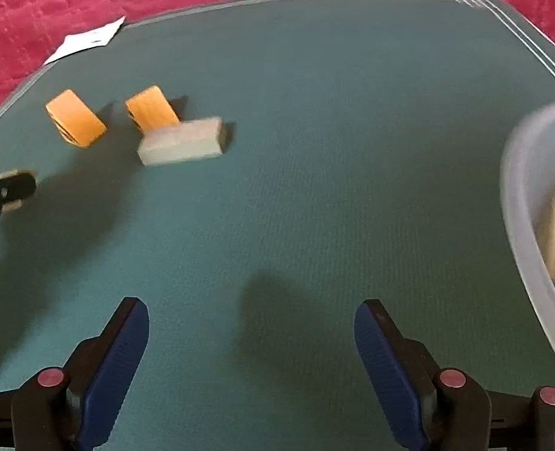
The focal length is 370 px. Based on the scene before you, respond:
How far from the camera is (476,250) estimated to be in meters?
0.17

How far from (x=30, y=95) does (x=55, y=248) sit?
0.37 m

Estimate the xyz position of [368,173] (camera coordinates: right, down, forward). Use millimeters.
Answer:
(54, -31, 215)

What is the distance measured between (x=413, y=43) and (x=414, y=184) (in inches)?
8.14

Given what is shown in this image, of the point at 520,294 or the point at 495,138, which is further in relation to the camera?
the point at 495,138

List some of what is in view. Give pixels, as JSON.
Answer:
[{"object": "clear plastic bowl", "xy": [524, 161]}]

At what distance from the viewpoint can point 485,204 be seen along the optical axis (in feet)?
0.61

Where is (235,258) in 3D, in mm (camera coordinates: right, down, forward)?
(-22, 17, 190)

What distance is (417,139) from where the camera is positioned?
9.02 inches

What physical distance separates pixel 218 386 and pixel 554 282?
0.17 meters

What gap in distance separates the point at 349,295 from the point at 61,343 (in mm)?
152

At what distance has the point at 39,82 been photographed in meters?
0.47

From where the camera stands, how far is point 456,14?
0.37 m

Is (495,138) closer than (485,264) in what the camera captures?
No

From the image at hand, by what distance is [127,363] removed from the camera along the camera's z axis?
0.09 metres

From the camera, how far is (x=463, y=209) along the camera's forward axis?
0.19 meters

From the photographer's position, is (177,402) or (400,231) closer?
(177,402)

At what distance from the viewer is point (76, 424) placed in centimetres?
6.0
